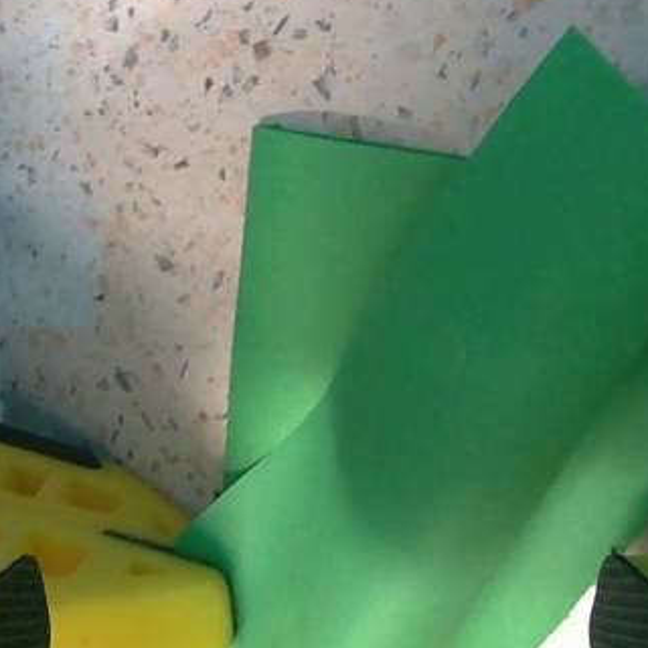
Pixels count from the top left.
Compute the lateral displacement of the green sheet at pixel (499, 349) from the center of the fingertips.
Right: 0.8 inches.
How far should I advance the hand so its fingertips are level with the green sheet at pixel (499, 349)?
0.3 inches.
